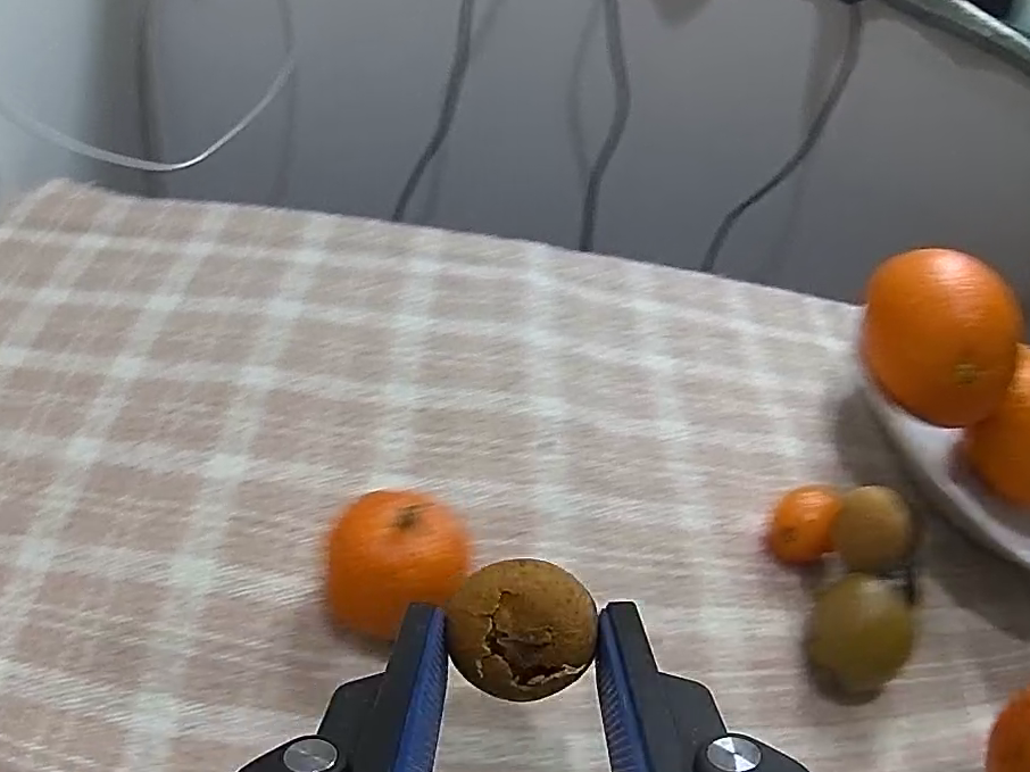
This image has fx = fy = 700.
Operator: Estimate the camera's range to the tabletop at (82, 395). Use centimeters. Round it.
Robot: About 20 cm from the camera.
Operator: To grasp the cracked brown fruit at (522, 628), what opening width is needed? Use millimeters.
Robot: Maybe 25 mm.
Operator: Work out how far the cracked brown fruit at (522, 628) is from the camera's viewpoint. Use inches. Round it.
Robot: Its depth is about 4 in.
